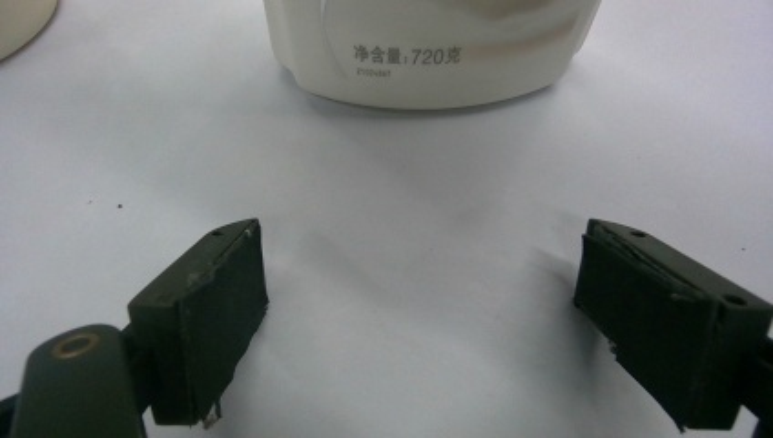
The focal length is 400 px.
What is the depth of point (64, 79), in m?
0.138
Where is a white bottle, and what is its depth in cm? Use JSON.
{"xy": [391, 53], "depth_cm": 10.6}
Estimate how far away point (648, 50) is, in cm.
14.4
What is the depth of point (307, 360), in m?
0.095
